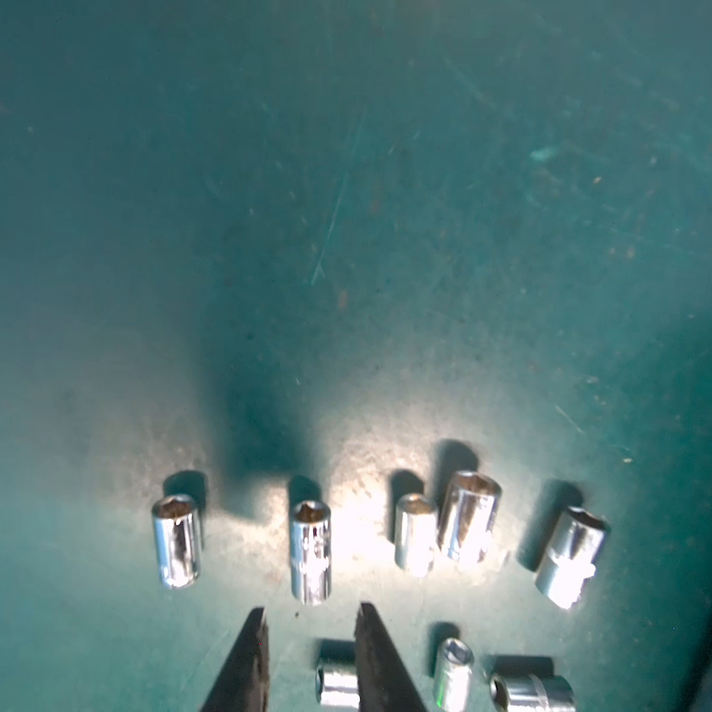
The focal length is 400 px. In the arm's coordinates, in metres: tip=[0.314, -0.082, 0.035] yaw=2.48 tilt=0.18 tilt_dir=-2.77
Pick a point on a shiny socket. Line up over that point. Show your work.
Shiny socket: pixel (174, 512)
Going straight down, the gripper lands at: (309, 546)
Offset right in the image: about -0.035 m
Offset up in the image: about 0.012 m
Image right, in the arm's axes = (cos(yaw), sin(yaw)) = (cos(2.48), sin(2.48)) = (-0.789, 0.614)
Image up, in the arm's axes = (-sin(yaw), cos(yaw)) = (-0.614, -0.789)
Move = offset right * image right + offset up * image up = -0.035 * (-0.789, 0.614) + 0.012 * (-0.614, -0.789) = (0.020, -0.031) m
Goal = tip + move = (0.314, -0.082) + (0.020, -0.031) = (0.334, -0.113) m
Length of the move = sqrt(0.020^2 + (-0.031)^2) = 0.037 m
Lined up already (within 0.02 m)? 0.037 >= 0.02, so no
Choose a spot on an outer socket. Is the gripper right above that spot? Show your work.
Outer socket: pixel (308, 512)
Going straight down, the gripper lands at: (309, 546)
Offset right in the image: about 0.000 m
Offset up in the image: about 0.008 m
Image right, in the arm's axes = (cos(yaw), sin(yaw)) = (cos(2.48), sin(2.48)) = (-0.789, 0.614)
Image up, in the arm's axes = (-sin(yaw), cos(yaw)) = (-0.614, -0.789)
Move = offset right * image right + offset up * image up = 0.000 * (-0.789, 0.614) + 0.008 * (-0.614, -0.789) = (-0.005, -0.006) m
Goal = tip + move = (0.314, -0.082) + (-0.005, -0.006) = (0.309, -0.088) m
Length of the move = sqrt((-0.005)^2 + (-0.006)^2) = 0.008 m
Lined up (within 0.02 m)? 0.008 < 0.02, so yes
